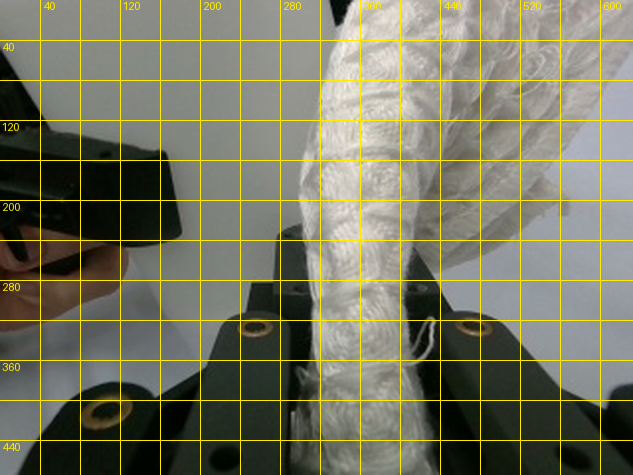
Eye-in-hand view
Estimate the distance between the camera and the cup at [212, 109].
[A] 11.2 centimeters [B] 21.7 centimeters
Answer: A
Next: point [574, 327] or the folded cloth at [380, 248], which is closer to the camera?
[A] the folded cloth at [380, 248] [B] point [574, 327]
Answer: A
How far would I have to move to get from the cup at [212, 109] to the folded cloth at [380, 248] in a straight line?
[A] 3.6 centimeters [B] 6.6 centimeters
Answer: B
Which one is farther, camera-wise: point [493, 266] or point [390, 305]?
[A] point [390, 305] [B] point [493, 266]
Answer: B
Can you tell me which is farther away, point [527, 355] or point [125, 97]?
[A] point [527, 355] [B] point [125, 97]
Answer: B
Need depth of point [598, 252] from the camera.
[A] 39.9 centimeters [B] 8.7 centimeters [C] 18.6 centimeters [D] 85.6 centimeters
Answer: C
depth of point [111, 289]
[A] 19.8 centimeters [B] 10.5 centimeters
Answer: A
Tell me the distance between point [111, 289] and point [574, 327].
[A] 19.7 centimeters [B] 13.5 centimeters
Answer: A
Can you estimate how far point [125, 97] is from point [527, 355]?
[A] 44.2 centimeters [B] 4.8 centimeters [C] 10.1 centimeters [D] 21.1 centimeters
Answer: C
